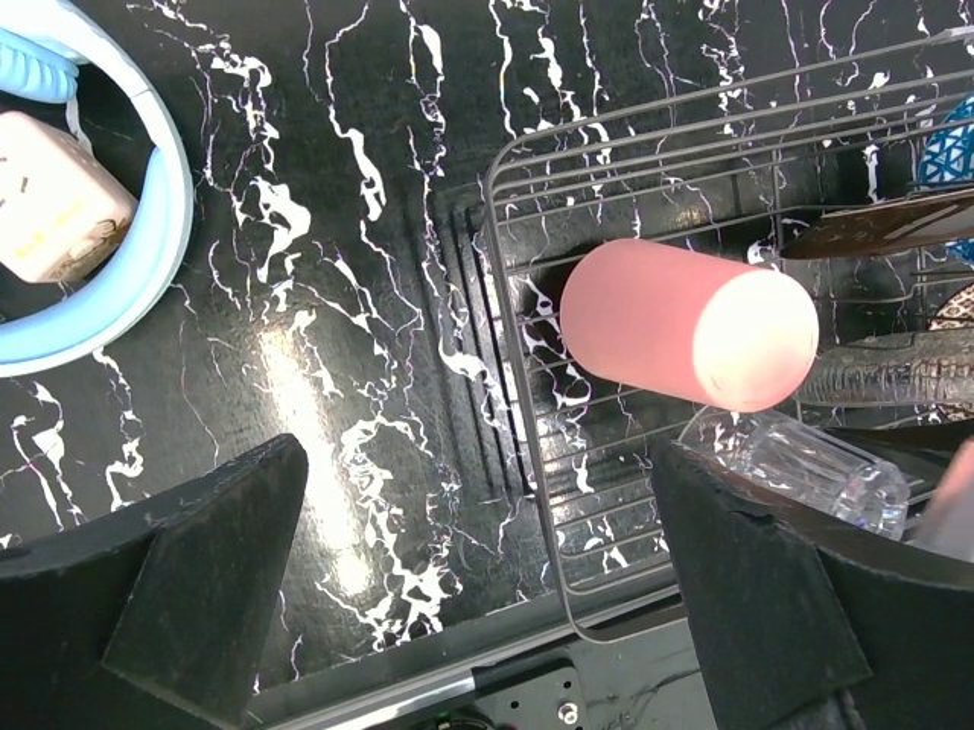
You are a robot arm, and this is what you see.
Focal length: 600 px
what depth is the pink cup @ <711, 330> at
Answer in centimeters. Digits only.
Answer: 23.8
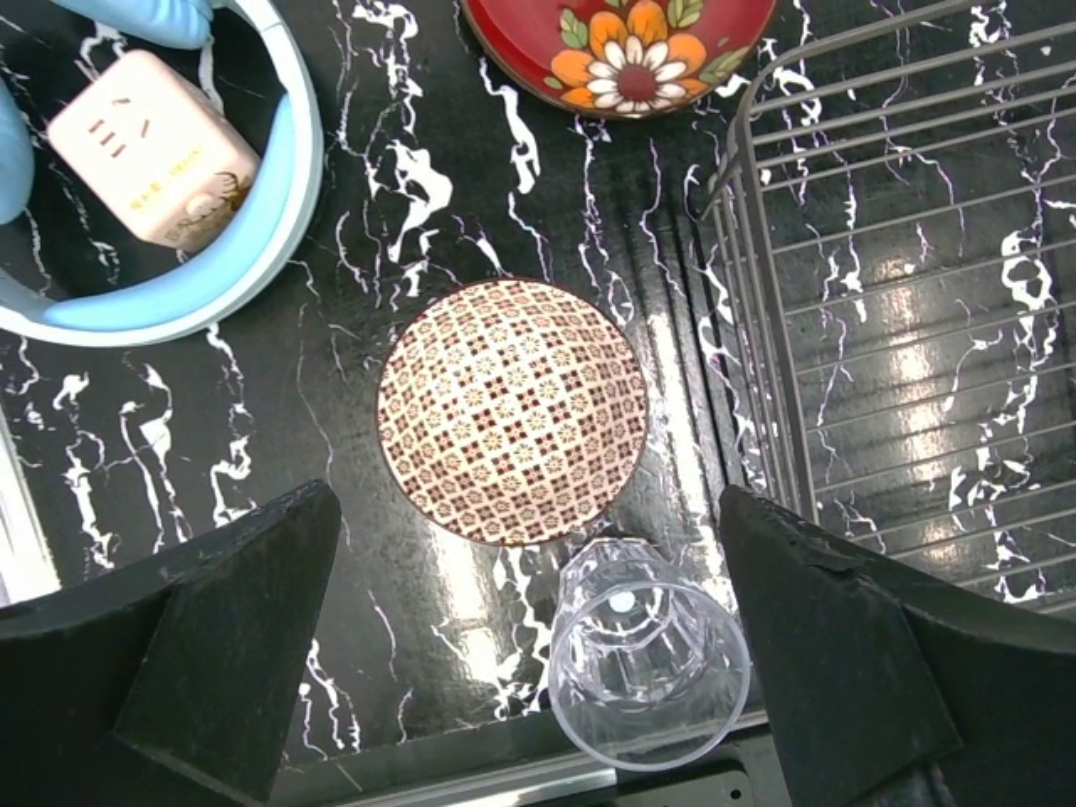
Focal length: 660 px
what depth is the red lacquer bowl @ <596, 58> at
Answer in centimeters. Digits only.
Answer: 31.4
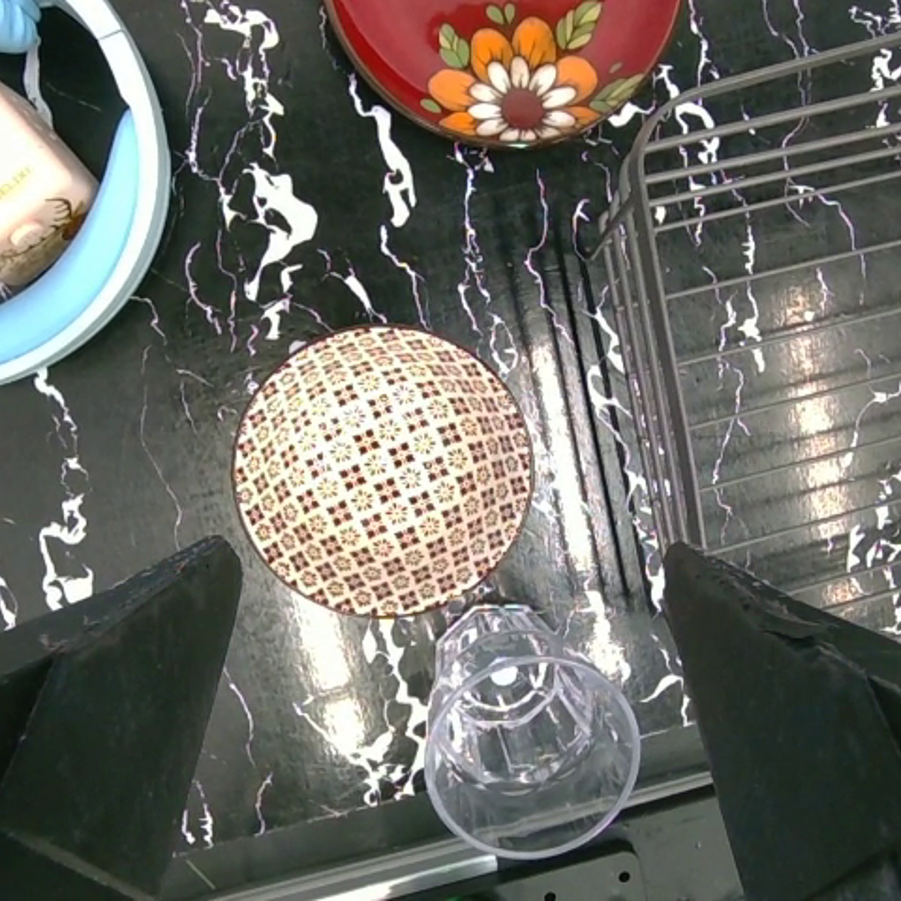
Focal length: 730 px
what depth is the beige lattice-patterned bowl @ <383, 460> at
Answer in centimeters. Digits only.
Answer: 26.1
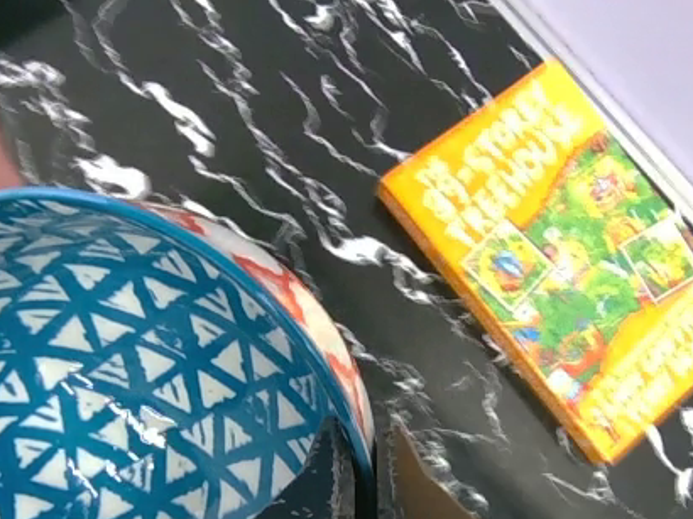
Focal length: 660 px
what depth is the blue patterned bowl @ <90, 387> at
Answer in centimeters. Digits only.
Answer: 17.4
